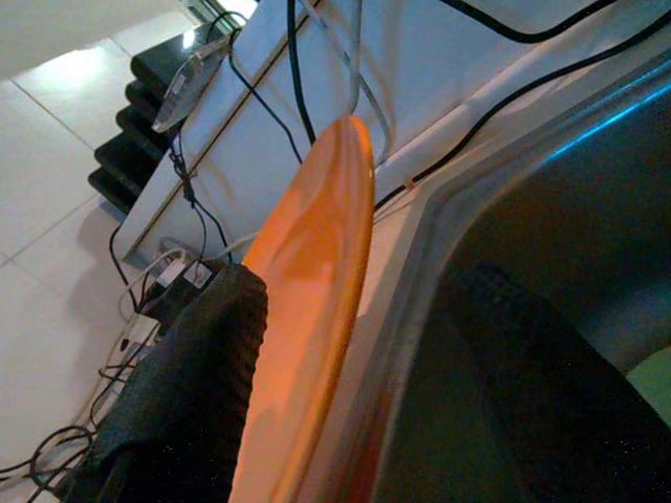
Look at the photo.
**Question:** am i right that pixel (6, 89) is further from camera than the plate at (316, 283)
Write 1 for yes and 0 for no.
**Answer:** 1

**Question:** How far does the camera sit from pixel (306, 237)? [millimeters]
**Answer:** 222mm

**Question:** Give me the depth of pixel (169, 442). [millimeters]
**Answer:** 58mm

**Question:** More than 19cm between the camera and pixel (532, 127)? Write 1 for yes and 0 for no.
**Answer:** 1

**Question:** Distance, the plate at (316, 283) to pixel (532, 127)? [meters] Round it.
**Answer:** 0.24m

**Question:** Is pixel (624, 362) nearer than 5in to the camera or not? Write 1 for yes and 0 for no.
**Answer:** 0

